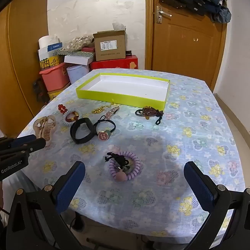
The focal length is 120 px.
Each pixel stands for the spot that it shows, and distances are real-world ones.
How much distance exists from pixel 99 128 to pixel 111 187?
0.134m

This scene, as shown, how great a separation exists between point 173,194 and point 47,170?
22.6 centimetres

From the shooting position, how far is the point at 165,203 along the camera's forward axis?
13.4cm

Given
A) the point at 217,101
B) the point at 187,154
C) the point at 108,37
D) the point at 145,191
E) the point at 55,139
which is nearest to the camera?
the point at 145,191

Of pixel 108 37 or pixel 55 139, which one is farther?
pixel 108 37

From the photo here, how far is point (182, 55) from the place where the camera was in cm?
90.9

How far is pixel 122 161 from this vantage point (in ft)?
0.583

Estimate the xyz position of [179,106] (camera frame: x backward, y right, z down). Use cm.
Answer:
(-30.0, 15.1, -5.2)

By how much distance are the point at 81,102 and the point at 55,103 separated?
0.384 ft

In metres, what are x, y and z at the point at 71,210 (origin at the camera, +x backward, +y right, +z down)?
(-0.127, -0.082, 0.123)

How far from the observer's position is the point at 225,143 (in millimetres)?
196

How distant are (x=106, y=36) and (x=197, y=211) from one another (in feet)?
3.430

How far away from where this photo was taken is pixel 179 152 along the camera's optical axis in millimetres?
198

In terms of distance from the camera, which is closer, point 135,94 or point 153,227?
point 153,227

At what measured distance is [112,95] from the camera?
314 millimetres

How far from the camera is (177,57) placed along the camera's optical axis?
3.069 ft

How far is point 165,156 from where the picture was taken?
195 mm
